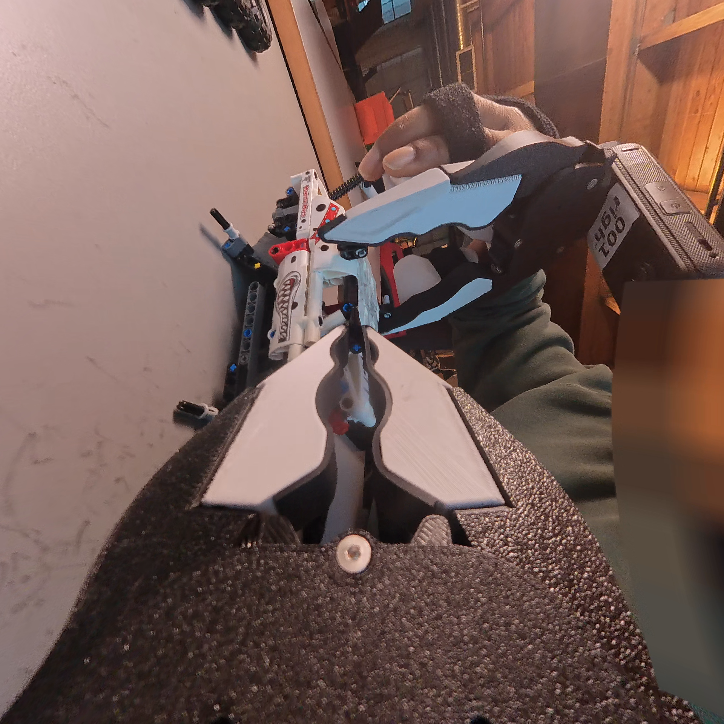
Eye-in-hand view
* **farthest of the spot at pixel 75,551 and the spot at pixel 123,45:** the spot at pixel 123,45
* **the spot at pixel 246,328 observed depth:** 7.1 inches
* **range offset the spot at pixel 598,541 behind the spot at pixel 148,21:** 3.0 inches
* **direct distance the spot at pixel 148,21–the spot at pixel 13,255:** 7.3 inches
* **distance from camera to the spot at pixel 641,194:** 6.0 inches
* **lens-to-spot at pixel 13,255 distance:** 3.6 inches
* **3D dist the spot at pixel 641,194 to the spot at pixel 123,45:** 10.6 inches
